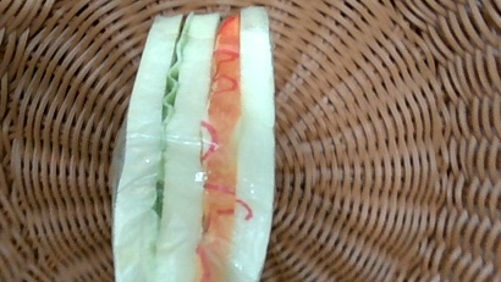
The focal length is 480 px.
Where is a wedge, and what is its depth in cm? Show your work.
Pixel: (196, 213)
Edge pixels: (113, 225), (270, 225)
Span in pixels = 270 - 113 = 157 px
Actual span ≈ 4.4 cm
Depth = focal length × actual span / span in pixels = 480 × 4.4 / 157 = 13.5 cm
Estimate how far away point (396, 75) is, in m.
0.216
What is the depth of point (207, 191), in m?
0.134
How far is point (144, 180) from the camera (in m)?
0.135
